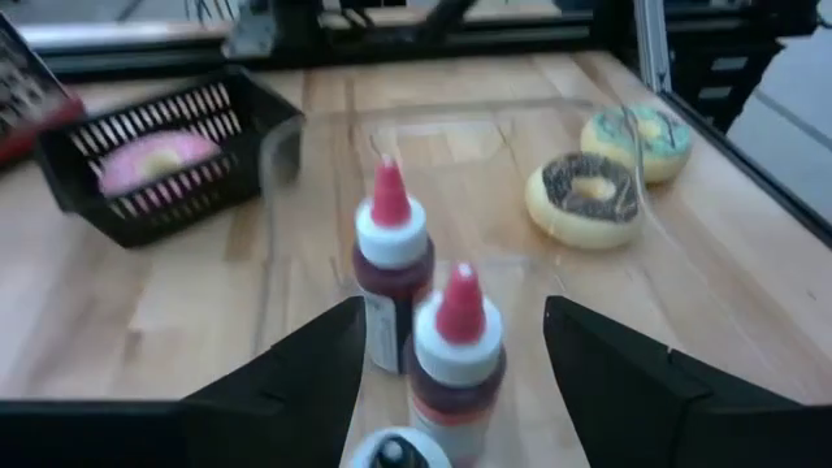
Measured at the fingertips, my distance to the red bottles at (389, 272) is 2 in.
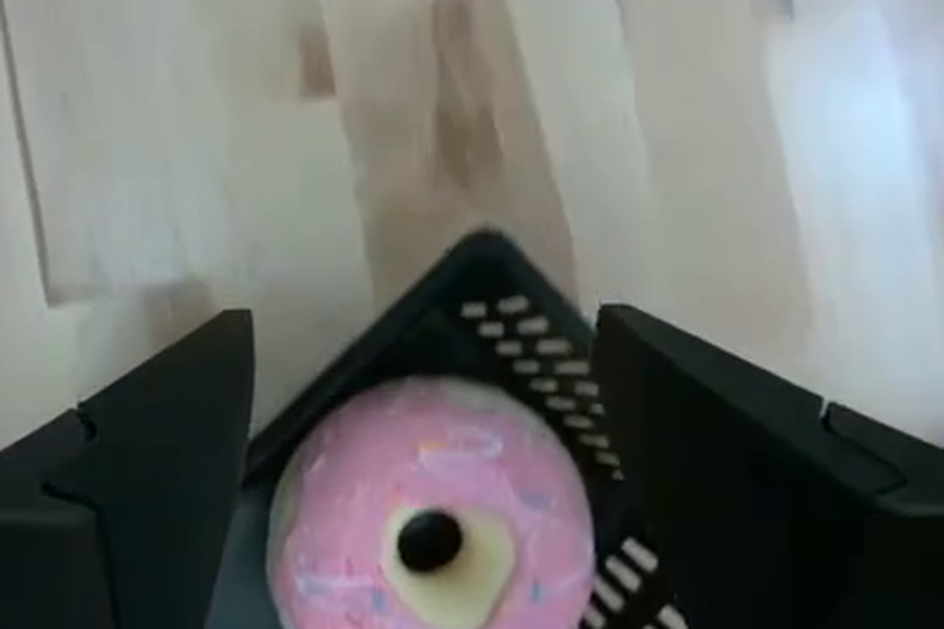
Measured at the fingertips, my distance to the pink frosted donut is 4 in.
